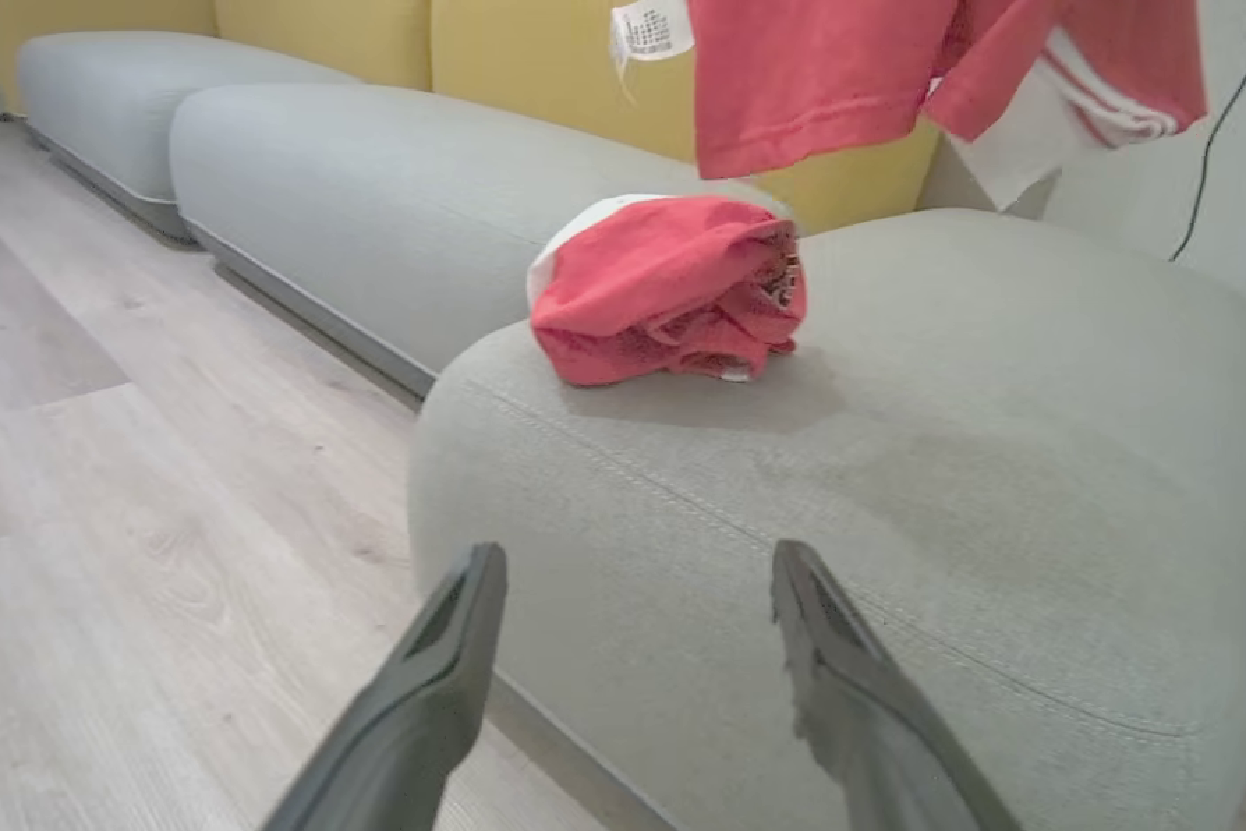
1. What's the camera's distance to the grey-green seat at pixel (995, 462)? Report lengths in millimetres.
Roughly 407 millimetres from the viewpoint.
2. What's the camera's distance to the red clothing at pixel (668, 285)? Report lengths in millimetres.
Roughly 388 millimetres from the viewpoint.
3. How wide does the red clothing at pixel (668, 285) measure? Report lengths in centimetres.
It measures about 10.9 centimetres.
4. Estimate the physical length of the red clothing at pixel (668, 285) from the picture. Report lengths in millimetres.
Roughly 178 millimetres.
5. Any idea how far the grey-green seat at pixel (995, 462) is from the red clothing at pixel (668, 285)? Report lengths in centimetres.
Around 22.3 centimetres, point to point.
